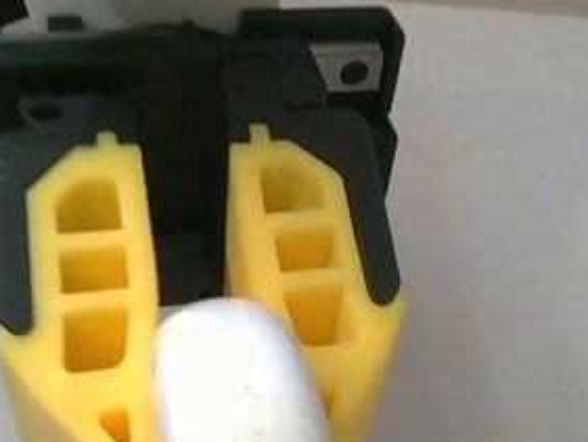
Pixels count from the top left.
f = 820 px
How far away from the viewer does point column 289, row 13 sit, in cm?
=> 17.6 centimetres
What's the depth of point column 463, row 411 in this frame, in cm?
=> 36.9 centimetres
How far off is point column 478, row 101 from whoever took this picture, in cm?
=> 56.1 centimetres
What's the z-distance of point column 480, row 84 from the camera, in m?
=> 0.578 metres
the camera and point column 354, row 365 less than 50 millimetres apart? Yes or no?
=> No
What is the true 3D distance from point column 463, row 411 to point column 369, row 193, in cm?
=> 24.7 centimetres
